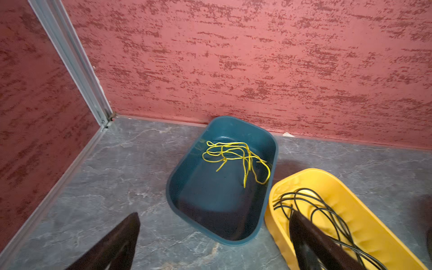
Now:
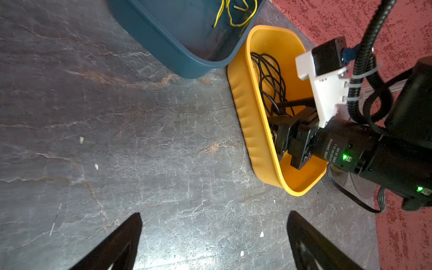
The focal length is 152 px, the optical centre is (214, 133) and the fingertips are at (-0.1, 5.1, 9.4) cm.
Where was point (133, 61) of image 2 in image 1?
[191, 242]
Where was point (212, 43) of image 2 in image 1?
[245, 203]
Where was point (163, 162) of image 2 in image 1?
out of view
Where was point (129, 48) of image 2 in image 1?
[188, 232]
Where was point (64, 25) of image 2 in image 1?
[153, 233]
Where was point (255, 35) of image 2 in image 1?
[278, 188]
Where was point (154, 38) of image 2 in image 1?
[201, 229]
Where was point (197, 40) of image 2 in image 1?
[233, 203]
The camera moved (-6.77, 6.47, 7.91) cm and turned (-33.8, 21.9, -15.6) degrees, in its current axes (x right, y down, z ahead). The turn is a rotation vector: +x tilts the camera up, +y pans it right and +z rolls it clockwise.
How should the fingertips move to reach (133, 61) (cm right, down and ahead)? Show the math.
Same point in image 1: (191, 242)
Lens distortion: small, but non-square pixels can throw off triangulation
Estimated depth ~ 18.8 cm
Right of the camera ~ -10.0 cm
Down from the camera ~ -8.4 cm
Offset = (right, down, depth) - fingertips = (-10.0, -8.4, 18.8) - (-0.1, 5.1, 9.4) = (-9.9, -13.5, 9.4) cm
Would closing now pinch that exact spot? no
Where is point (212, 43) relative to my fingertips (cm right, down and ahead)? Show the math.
Same point in image 1: (245, 203)
Lens distortion: small, but non-square pixels can throw off triangulation
Estimated depth ~ 24.7 cm
Right of the camera ~ -0.3 cm
Down from the camera ~ -13.7 cm
Offset = (right, down, depth) - fingertips = (-0.3, -13.7, 24.7) - (-0.1, 5.1, 9.4) = (-0.2, -18.8, 15.3) cm
Would closing now pinch that exact spot? no
